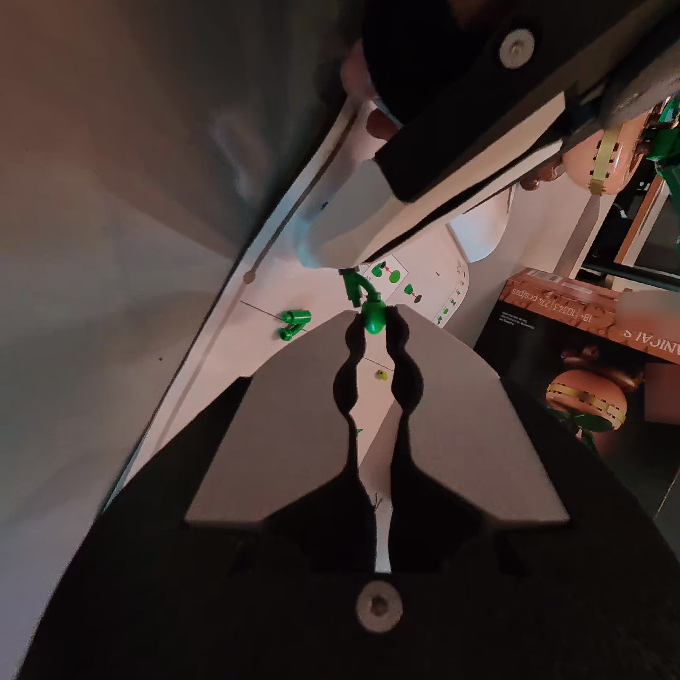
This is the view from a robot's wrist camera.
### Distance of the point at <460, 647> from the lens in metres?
0.044 m

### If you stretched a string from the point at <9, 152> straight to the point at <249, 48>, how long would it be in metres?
0.066 m

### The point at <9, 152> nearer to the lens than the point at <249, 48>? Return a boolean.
true

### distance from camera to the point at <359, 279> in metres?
0.141 m

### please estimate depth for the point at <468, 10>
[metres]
0.077 m

